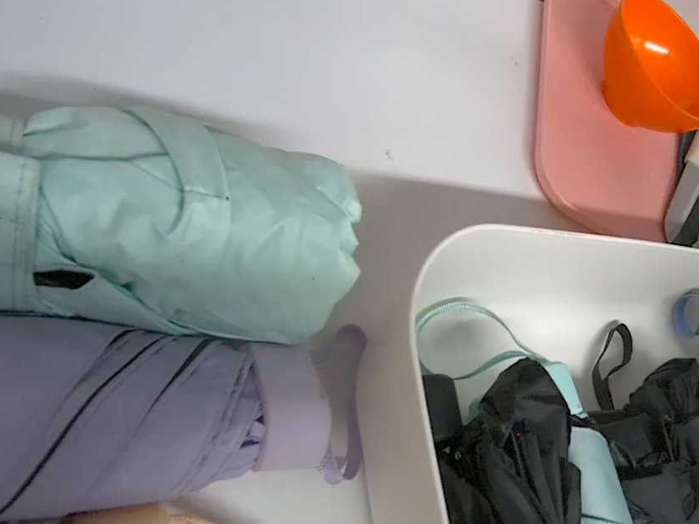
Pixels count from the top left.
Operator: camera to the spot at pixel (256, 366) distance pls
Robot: 216 millimetres
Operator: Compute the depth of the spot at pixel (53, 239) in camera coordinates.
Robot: 190 millimetres
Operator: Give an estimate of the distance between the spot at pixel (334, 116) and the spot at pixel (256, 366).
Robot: 156 millimetres
